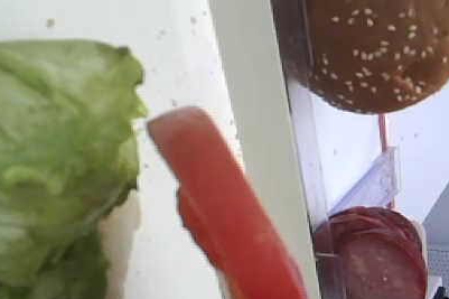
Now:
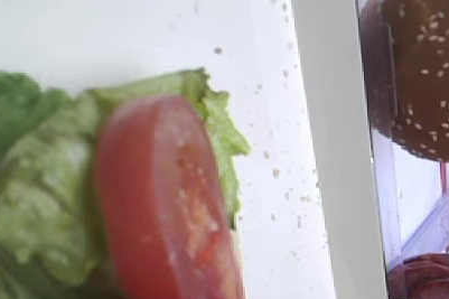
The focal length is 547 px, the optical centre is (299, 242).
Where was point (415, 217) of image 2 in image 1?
[352, 175]
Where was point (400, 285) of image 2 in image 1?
[327, 237]
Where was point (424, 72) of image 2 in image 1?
[335, 19]
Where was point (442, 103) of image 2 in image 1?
[355, 52]
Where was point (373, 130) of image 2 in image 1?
[291, 81]
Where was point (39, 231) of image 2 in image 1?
out of view
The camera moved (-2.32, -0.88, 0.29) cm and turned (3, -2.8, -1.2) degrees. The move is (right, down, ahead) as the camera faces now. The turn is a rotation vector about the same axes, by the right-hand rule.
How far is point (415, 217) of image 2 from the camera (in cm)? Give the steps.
Match in image 1: (352, 175)
Lens distortion: small
With the camera's turn undone = (352, 175) rotated by (-3, 2.8, 1.2) degrees = (380, 205)
Disparity in x = 380 − 415 = -35 px
Pixels from centre = 380 − 299 = 81 px
Depth = (focal length × move right − pixels from centre × move ahead) ÷ disparity = (547 × (-2.32) − 81 × 0.29) ÷ (-35) = (-1269.04 − 23.49) ÷ (-35) = -1292.53 ÷ (-35) = 36.9 cm
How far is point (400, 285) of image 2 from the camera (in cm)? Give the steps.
Match in image 1: (327, 237)
Lens distortion: small
With the camera's turn undone = (327, 237) rotated by (-3, 2.8, 1.2) degrees = (354, 267)
Disparity in x = 354 − 400 = -46 px
Pixels from centre = 354 − 299 = 55 px
Depth = (focal length × move right − pixels from centre × move ahead) ÷ disparity = (547 × (-2.32) − 55 × 0.29) ÷ (-46) = (-1269.04 − 15.95) ÷ (-46) = -1284.99 ÷ (-46) = 27.9 cm
